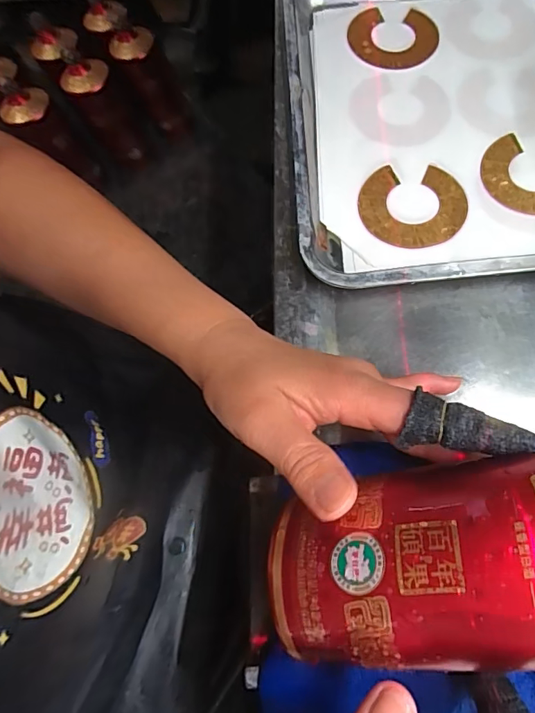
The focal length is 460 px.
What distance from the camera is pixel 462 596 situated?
0.152 metres

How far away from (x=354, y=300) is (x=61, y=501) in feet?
0.703

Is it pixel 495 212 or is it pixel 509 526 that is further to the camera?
pixel 495 212

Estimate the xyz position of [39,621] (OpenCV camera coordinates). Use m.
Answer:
(-0.093, 0.118, 0.236)

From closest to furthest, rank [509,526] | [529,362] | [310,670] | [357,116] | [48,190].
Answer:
[509,526] < [310,670] < [529,362] < [48,190] < [357,116]

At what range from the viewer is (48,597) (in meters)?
0.244

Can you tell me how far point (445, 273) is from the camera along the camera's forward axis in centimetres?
30.4

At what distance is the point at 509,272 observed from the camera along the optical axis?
298 millimetres

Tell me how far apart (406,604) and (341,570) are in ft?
0.091

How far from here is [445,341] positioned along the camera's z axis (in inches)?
12.17

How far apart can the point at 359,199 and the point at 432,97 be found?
130 millimetres

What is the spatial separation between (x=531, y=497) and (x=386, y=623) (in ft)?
0.236

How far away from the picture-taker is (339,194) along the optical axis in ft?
1.196

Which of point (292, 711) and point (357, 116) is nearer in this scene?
point (292, 711)

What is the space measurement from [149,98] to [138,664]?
0.876 metres

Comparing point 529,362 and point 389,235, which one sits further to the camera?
point 389,235

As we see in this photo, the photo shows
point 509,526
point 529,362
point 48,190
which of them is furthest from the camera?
point 48,190

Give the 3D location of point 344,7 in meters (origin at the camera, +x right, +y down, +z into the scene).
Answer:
(0.086, -0.345, 0.452)

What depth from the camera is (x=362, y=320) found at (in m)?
0.329

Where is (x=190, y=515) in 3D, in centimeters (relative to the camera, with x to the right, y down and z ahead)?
(-4.2, 10.6, 32.8)

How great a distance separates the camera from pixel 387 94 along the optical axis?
0.400 m

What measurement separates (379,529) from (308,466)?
0.124 feet

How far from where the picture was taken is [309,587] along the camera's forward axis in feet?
0.602
